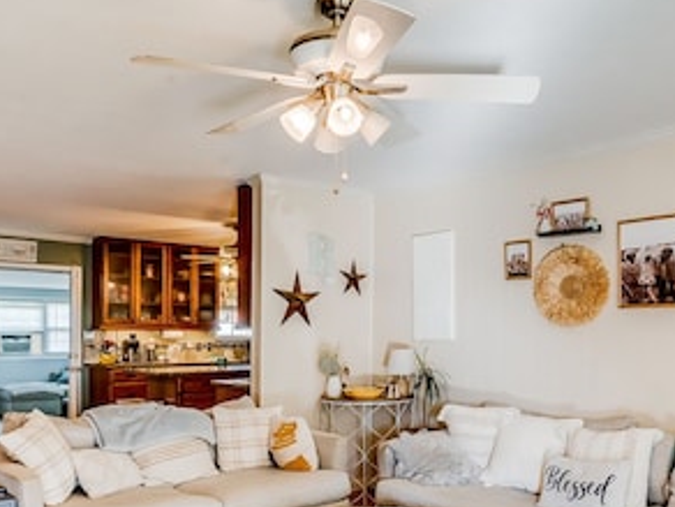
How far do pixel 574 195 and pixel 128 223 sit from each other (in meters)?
4.75

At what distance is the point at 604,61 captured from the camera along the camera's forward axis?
2.87m

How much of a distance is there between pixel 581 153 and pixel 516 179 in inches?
20.6

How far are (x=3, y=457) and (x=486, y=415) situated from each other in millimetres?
2710

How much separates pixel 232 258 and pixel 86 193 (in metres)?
2.88

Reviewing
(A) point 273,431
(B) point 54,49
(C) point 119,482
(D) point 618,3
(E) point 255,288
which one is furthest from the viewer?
(E) point 255,288

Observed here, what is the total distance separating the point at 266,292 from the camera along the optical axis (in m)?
4.88

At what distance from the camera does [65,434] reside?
11.7 feet

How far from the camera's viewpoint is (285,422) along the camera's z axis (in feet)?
13.5

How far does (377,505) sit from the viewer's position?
3843 mm

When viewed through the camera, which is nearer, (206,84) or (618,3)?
(618,3)

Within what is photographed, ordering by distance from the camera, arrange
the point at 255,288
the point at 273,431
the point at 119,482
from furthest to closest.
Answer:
the point at 255,288 → the point at 273,431 → the point at 119,482

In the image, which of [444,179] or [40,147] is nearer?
[40,147]

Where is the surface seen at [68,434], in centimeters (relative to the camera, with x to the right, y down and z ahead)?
(-145, 98, 358)

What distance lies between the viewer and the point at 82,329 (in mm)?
8055

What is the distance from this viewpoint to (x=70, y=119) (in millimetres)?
3726

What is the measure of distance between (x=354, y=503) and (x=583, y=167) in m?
2.77

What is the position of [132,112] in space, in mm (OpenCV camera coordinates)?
(-1045, -705, 3595)

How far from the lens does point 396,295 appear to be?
5362mm

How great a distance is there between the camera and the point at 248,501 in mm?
3482

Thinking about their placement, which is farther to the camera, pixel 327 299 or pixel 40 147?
pixel 327 299

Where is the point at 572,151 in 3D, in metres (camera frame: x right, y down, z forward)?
(1.47, -0.62, 4.25)

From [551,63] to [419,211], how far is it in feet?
7.98
